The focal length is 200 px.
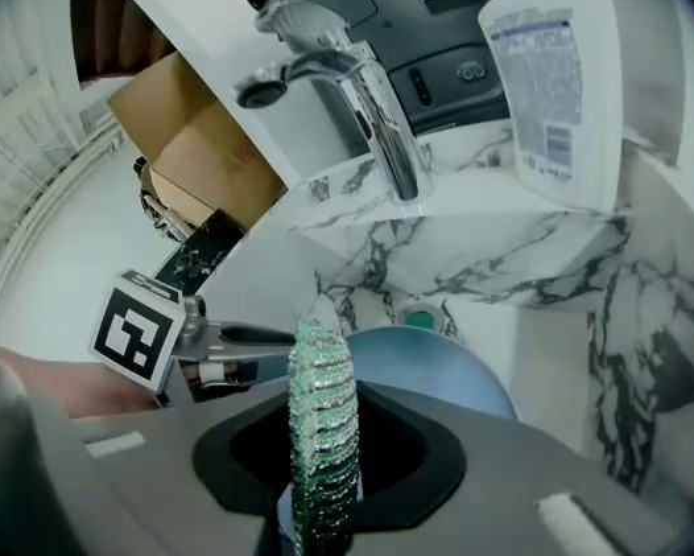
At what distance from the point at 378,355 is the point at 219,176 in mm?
756

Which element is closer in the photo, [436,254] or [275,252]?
[436,254]

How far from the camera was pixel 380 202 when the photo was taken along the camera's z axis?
22.1 centimetres

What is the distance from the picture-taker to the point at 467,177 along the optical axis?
17.4cm

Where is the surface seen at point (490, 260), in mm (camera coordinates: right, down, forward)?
(136, -17, 168)

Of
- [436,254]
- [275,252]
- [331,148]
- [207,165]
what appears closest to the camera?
[436,254]

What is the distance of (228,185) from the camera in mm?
611

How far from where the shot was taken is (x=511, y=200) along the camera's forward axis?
0.128 m

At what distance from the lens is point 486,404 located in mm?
140

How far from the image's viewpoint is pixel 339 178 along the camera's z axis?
271mm

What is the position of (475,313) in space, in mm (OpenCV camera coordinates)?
(154, 42, 215)

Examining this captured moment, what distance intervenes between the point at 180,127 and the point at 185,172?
17.3cm

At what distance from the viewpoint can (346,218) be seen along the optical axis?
236 mm

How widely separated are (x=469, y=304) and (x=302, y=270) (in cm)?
26.1

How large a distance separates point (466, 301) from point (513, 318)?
0.197 ft

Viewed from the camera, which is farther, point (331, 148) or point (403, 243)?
point (331, 148)

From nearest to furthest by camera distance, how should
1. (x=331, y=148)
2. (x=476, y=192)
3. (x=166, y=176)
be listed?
(x=476, y=192), (x=166, y=176), (x=331, y=148)

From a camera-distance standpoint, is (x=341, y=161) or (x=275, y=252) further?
(x=341, y=161)

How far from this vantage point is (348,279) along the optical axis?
32.9 cm

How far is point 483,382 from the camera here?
14.6cm

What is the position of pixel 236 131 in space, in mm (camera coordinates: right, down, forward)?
(-413, -567, 600)

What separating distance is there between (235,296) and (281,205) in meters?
0.158

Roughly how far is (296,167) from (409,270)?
54.3 cm
